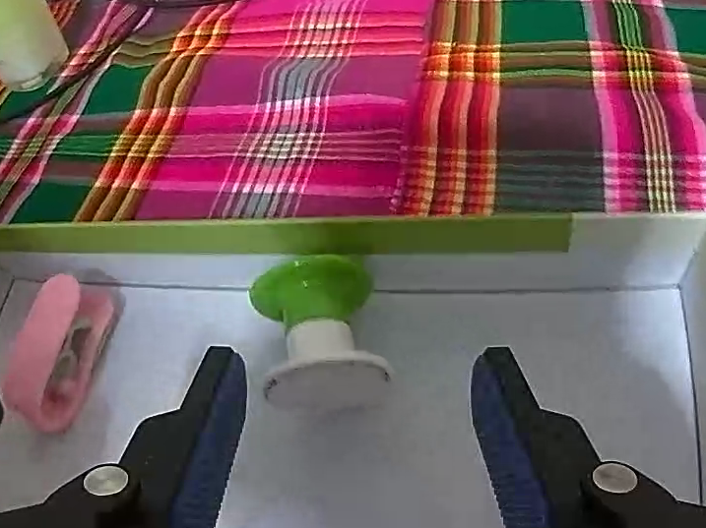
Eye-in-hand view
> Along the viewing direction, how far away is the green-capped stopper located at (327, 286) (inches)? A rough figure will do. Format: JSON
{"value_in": 6}
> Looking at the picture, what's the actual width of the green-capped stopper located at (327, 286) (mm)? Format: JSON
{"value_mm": 16}
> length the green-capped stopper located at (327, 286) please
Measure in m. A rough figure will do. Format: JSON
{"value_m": 0.03}
